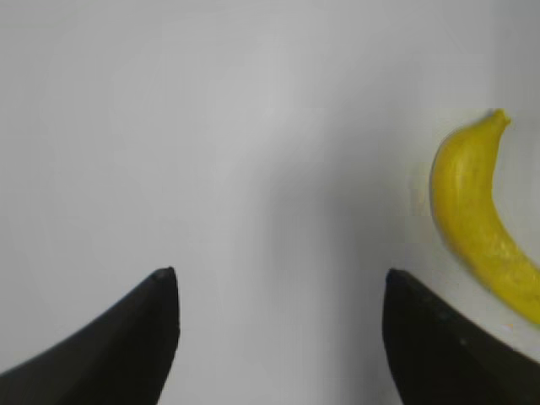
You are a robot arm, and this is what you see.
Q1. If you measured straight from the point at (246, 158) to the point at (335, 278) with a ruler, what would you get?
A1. approx. 11.1 cm

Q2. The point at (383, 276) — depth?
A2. approx. 30.5 cm

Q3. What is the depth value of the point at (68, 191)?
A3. approx. 32.9 cm

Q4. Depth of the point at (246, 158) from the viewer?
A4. approx. 30.5 cm

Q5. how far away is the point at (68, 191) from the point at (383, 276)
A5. approx. 25.1 cm

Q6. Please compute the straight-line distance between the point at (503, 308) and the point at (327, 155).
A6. approx. 16.5 cm

